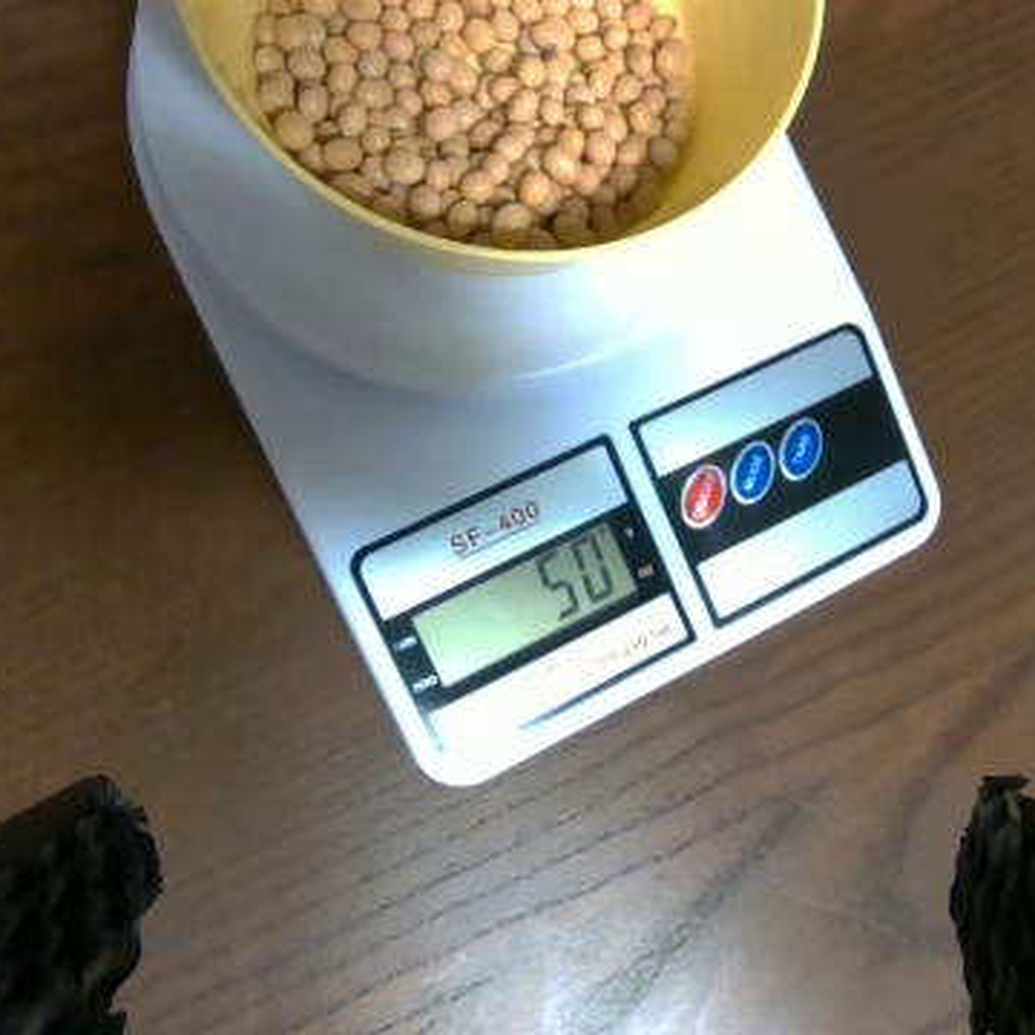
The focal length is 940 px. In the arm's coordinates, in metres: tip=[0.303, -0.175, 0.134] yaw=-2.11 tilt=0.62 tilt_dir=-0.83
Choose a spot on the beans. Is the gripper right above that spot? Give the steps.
Beans: at (472, 104)
Spot straight below the gripper: (454, 730)
Offset right in the picture ≈ -0.003 m
Offset up in the picture ≈ 0.134 m
Picture right, in the arm's axes = (cos(yaw), sin(yaw)) = (cos(-2.11), sin(-2.11)) = (-0.513, -0.858)
Picture up, in the arm's axes = (-sin(yaw), cos(yaw)) = (0.858, -0.513)
Move = offset right · picture right + offset up · picture up = -0.003 · (-0.513, -0.858) + 0.134 · (0.858, -0.513) = (0.117, -0.066) m
Target = tip + move = (0.303, -0.175) + (0.117, -0.066) = (0.420, -0.241) m
Length of the move = √(0.117² + (-0.066)²) = 0.134 m
Lined up (within 0.02 m)? 0.134 ≥ 0.02, so no
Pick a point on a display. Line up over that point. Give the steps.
Display: at (536, 599)
Spot straight below the gripper: (454, 730)
Offset right in the picture ≈ 0.018 m
Offset up in the picture ≈ 0.032 m
Picture right, in the arm's axes = (cos(yaw), sin(yaw)) = (cos(-2.11), sin(-2.11)) = (-0.513, -0.858)
Picture up, in the arm's axes = (-sin(yaw), cos(yaw)) = (0.858, -0.513)
Move = offset right · picture right + offset up · picture up = 0.018 · (-0.513, -0.858) + 0.032 · (0.858, -0.513) = (0.018, -0.032) m
Target = tip + move = (0.303, -0.175) + (0.018, -0.032) = (0.321, -0.207) m
Length of the move = √(0.018² + (-0.032)²) = 0.037 m
Lined up to begin with (within 0.02 m)? 0.037 ≥ 0.02, so no
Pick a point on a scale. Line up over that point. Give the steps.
Scale: at (329, 375)
Spot straight below the gripper: (454, 730)
Offset right in the picture ≈ -0.031 m
Offset up in the picture ≈ 0.081 m
Picture right, in the arm's axes = (cos(yaw), sin(yaw)) = (cos(-2.11), sin(-2.11)) = (-0.513, -0.858)
Picture up, in the arm's axes = (-sin(yaw), cos(yaw)) = (0.858, -0.513)
Move = offset right · picture right + offset up · picture up = -0.031 · (-0.513, -0.858) + 0.081 · (0.858, -0.513) = (0.085, -0.015) m
Target = tip + move = (0.303, -0.175) + (0.085, -0.015) = (0.388, -0.190) m
Length of the move = √(0.085² + (-0.015)²) = 0.086 m
Lined up to begin with (within 0.02 m)? 0.086 ≥ 0.02, so no
